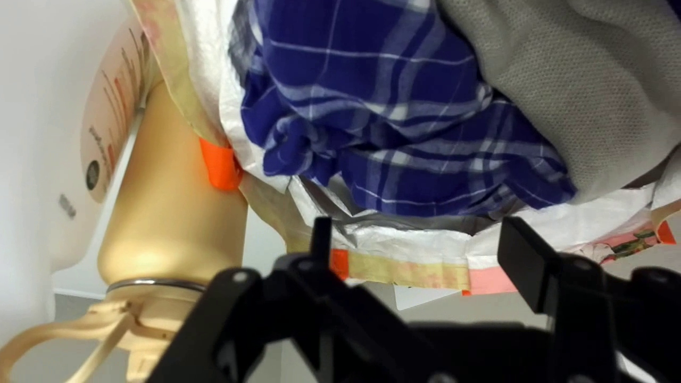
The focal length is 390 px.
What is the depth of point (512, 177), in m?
0.240
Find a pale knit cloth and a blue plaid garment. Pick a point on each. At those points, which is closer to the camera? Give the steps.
Pale knit cloth: at (580, 56), depth ~ 20.0 cm
Blue plaid garment: at (341, 68), depth ~ 17.6 cm
Compare the depths: 17.6 < 20.0
Answer: blue plaid garment
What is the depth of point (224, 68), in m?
0.220
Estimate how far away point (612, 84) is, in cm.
20.8
